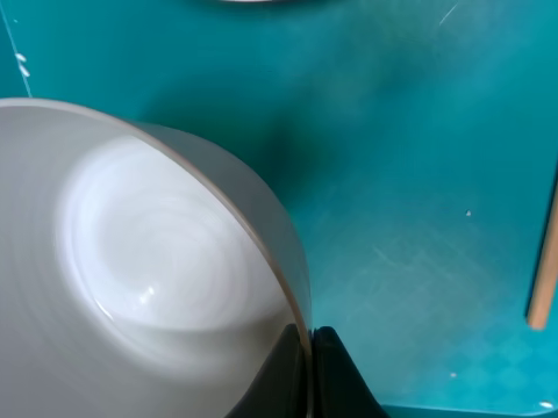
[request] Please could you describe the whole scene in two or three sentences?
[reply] A large whitish bowl fills the lower left, with its rim at the dark gripper tips at the bottom. Beneath it is a teal surface with some scuffs and small pale specks. Part of a light brown stick-like object shows at the right edge, and a sliver of something pale is visible at the top.
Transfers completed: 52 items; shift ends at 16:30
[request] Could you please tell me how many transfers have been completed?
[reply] 52 items
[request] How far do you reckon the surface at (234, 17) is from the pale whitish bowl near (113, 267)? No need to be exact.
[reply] ~113 mm
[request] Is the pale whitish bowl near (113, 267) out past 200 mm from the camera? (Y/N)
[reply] N
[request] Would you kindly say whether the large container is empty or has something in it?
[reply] It looks empty.
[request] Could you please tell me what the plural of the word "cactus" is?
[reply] The plural of "cactus" is "cacti", though "cactuses" is also accepted.
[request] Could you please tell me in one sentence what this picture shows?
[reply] A pale, whitish bowl is at the dark tips of a gripper, above a teal surface.
